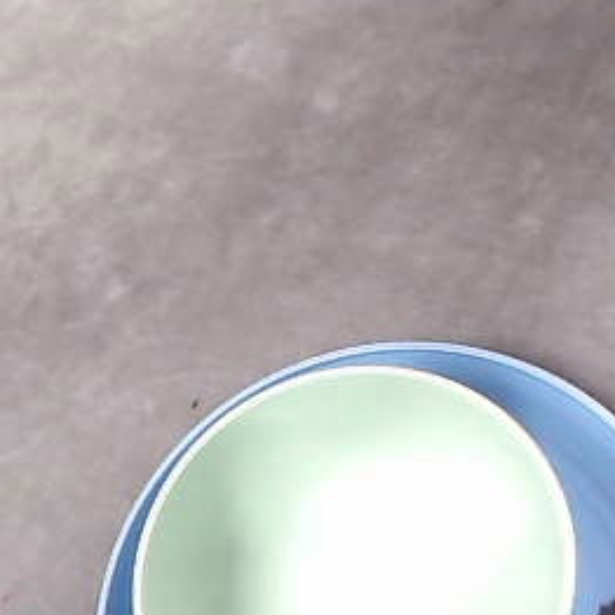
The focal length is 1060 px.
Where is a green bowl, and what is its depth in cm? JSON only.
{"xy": [353, 604], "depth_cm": 36.9}
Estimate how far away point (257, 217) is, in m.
0.481
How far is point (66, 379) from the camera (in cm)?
47.2
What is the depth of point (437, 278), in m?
0.429
